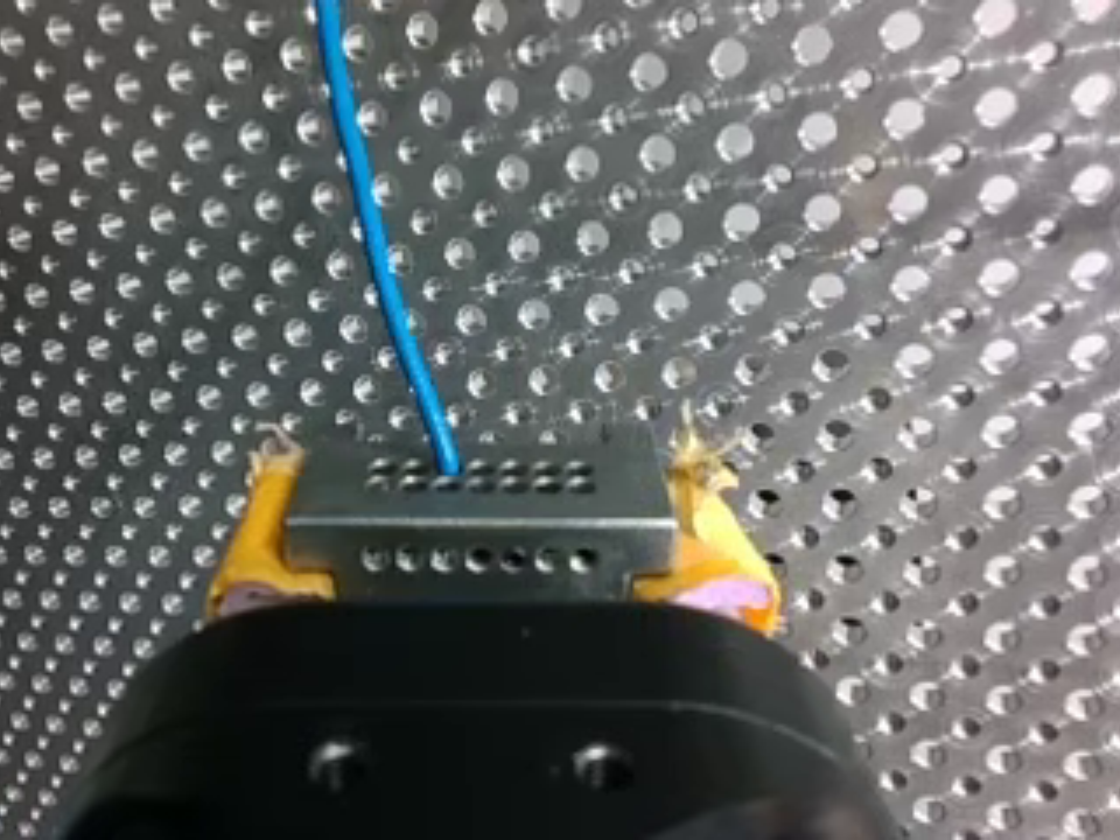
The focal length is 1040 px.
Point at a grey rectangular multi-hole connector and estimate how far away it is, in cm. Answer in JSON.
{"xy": [547, 526], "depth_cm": 11.1}
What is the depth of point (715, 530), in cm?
12.1
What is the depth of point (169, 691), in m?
0.08
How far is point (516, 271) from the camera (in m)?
0.30
